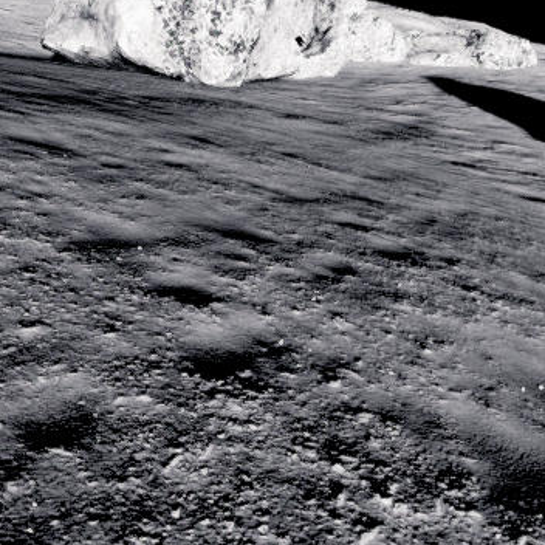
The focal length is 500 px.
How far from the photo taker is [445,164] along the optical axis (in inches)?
632

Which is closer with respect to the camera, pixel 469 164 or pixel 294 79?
pixel 469 164

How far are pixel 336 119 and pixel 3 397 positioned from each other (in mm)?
18925

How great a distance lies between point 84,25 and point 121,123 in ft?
58.4

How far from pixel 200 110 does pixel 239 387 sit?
13754mm

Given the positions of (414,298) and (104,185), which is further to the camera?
(104,185)

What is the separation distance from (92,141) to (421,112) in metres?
20.6

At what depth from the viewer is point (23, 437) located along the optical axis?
8.46 feet

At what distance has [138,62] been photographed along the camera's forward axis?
23556 mm

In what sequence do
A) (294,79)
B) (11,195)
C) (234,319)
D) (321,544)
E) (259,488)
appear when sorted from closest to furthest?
(321,544), (259,488), (234,319), (11,195), (294,79)

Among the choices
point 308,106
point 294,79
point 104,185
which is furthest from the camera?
point 294,79

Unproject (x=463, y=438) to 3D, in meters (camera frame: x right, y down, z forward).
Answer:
(1.32, 1.18, 3.79)

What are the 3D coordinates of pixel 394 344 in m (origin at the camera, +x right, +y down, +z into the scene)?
(1.08, 0.65, 4.80)

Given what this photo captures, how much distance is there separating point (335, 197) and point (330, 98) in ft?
59.9

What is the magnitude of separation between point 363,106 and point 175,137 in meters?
16.1

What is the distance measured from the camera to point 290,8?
42.6 meters

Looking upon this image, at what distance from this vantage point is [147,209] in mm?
6313

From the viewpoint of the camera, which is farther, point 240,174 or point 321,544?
point 240,174

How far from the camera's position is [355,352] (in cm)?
447

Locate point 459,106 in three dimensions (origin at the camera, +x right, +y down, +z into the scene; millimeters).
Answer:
(9848, -9052, 28474)

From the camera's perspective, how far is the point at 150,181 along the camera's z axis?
7450 mm

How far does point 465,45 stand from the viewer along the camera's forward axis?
40.7 meters

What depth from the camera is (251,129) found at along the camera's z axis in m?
14.4
